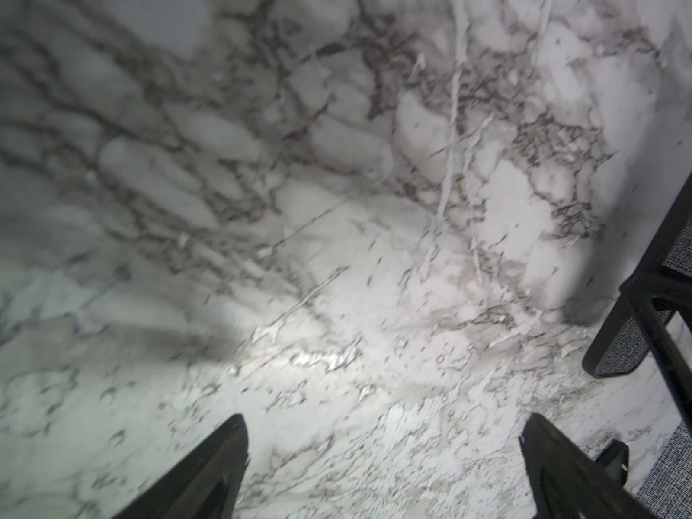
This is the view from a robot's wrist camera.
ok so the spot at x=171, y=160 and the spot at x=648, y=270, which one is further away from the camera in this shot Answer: spot at x=648, y=270
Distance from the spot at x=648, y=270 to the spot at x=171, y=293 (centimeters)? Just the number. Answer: 23.1
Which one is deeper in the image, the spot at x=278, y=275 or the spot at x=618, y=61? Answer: spot at x=618, y=61
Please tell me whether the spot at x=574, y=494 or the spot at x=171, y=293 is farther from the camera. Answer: spot at x=171, y=293
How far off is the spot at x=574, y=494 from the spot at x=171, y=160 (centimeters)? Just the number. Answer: 13.4
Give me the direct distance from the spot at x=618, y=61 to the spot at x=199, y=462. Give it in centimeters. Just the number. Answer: 24.6
